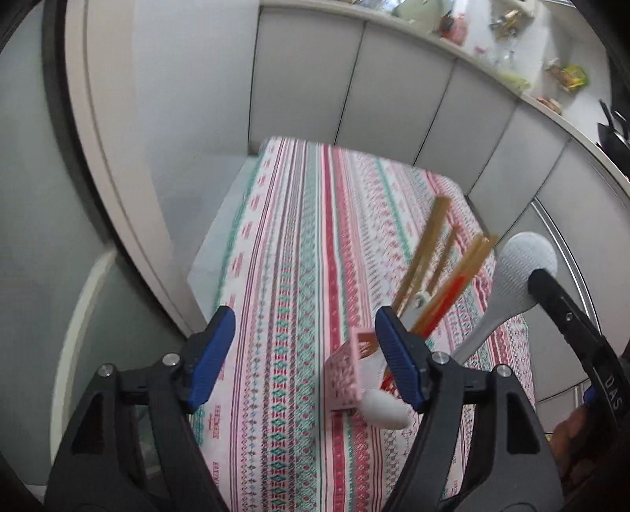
Operator: What distance is there between the striped tablecloth @ (299, 236) and the spot at pixel (294, 385)? Tell me briefly.
Robot: Close to 0.229 meters.
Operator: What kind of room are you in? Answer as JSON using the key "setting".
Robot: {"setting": "kitchen"}
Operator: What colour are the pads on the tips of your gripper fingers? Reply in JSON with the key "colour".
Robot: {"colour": "blue"}
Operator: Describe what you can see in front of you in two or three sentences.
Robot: I see a kitchen with a table covered by a patterned cloth, and a small pink holder with wooden sticks and other utensils in it. A pale spoon-like utensil with a textured head and a dark handle is on the right, near a hand. Grey cabinets curve around behind the table, with assorted items on the counter above them.
